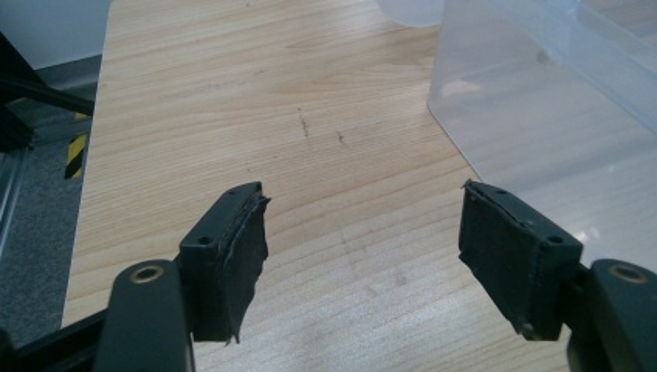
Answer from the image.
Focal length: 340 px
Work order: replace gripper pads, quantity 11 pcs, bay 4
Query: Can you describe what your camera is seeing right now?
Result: I see my two black gripper fingers open over a light wooden tabletop, with a translucent plastic container on the right and a dark grey floor at the left.
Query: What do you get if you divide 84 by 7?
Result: 84 divided by 7 is 12.
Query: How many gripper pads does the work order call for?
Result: 11 pcs
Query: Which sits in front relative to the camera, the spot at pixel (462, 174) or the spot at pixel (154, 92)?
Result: spot at pixel (462, 174)
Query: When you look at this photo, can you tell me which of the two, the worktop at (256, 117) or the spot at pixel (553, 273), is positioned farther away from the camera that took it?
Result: worktop at (256, 117)
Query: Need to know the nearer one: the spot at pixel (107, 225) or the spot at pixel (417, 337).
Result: spot at pixel (417, 337)
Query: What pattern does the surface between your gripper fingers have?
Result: A light wood grain
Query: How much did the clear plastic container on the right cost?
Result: I can't tell its price from the photo.
